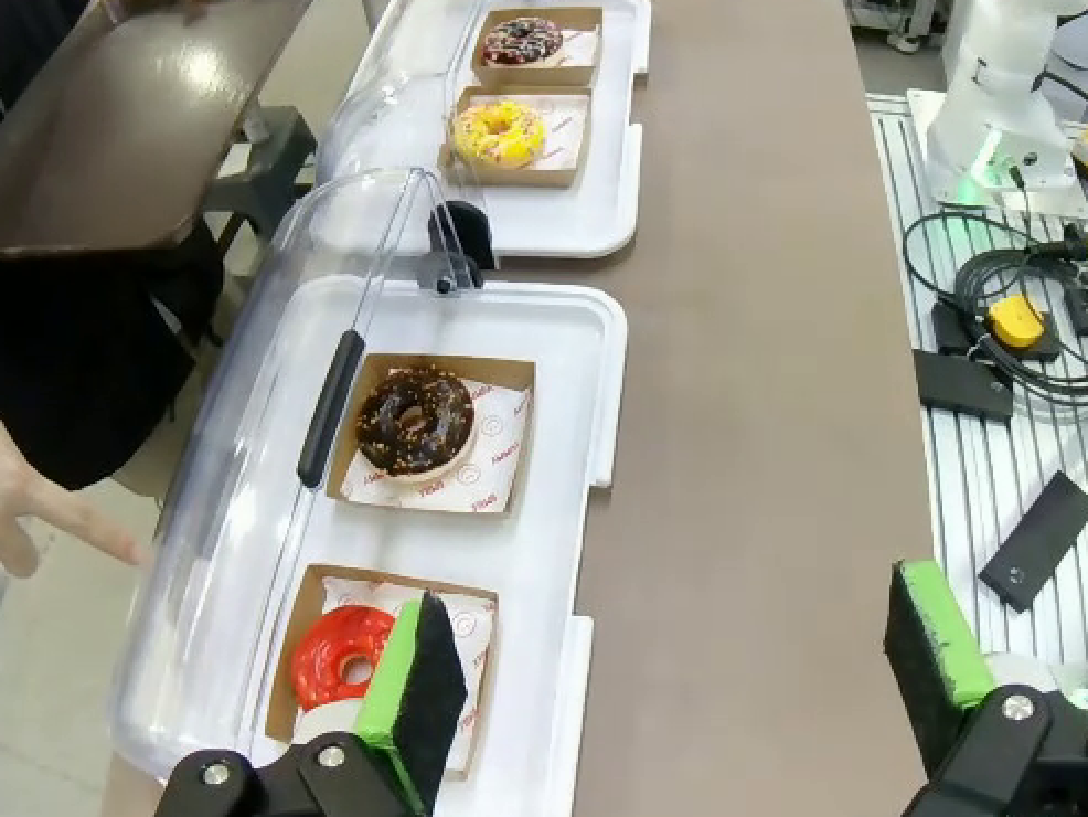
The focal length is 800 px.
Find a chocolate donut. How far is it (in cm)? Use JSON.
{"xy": [416, 420], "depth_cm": 60.0}
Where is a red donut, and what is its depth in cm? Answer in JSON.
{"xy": [352, 632], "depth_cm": 50.0}
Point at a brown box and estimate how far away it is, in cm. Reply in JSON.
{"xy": [572, 18], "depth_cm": 91.7}
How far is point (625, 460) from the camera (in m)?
0.606
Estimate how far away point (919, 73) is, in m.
2.294
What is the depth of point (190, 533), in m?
0.482
